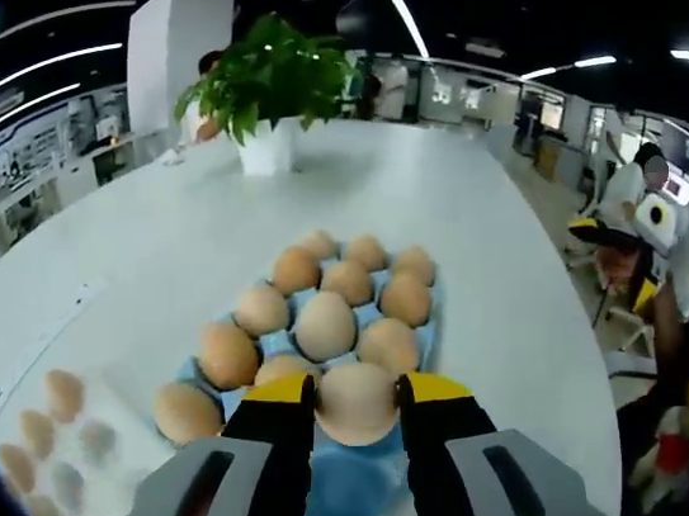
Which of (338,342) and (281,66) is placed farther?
(281,66)

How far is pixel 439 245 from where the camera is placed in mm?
342

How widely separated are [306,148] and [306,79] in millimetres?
347

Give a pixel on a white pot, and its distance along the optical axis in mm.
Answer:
(269, 148), 530 mm

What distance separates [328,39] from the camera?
0.402m

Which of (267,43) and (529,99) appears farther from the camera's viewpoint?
(529,99)

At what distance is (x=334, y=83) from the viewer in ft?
1.537

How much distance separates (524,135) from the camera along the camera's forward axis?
479.9cm

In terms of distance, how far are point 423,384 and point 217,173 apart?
0.653 m

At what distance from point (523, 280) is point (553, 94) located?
7126mm

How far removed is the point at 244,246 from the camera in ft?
1.067

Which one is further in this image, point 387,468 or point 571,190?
point 571,190

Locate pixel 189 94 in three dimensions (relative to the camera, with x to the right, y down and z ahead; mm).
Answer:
(-333, -343, 424)

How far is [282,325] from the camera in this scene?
179 mm

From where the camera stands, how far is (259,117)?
1.422 feet

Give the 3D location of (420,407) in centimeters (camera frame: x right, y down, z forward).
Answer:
(2.5, 5.0, 7.8)

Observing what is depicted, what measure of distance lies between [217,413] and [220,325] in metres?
0.057

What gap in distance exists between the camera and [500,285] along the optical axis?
27.4cm
